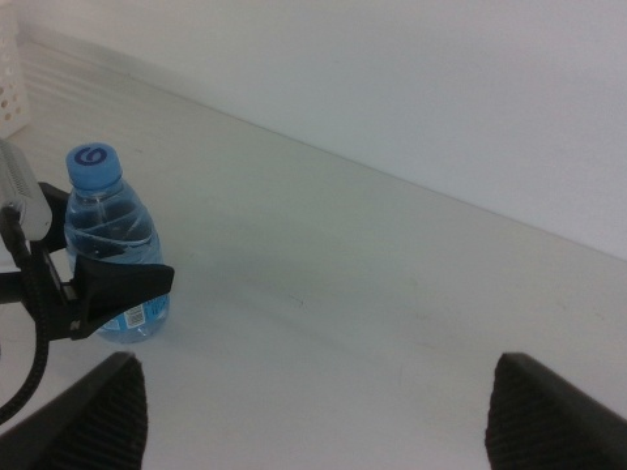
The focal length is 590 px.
Please report how much more distance separates the camera from the point at <376, 347> than from the bottle near <109, 222>. Answer in millimetres. Roughly is fine.
Answer:
Around 118 mm.
please estimate depth for the point at <197, 63>
Answer in millimetres. Roughly is fine.
Answer:
Around 693 mm.
Of the point at <1, 302> and the point at <487, 372>, which is a longer way from the camera?
Answer:
The point at <487, 372>.
What's the distance from my viewpoint to the point at <132, 192>, in millimetres? Roughly is fine.
Answer:
Around 389 mm.
I need the actual distance from the bottle near <109, 222> to the point at <619, 64>, not the on-screen one. Answer in millimetres. Roughly is fine.
Answer:
Around 407 mm.
Work out how far the point at <619, 64> is from the camera's viewpoint. Answer in millimetres. Roughly is fine.
Answer:
Around 479 mm.
At what distance from the camera does the point at <380, 303> appear, in millimetres? Roughly is fine.
Answer:
Around 525 mm.
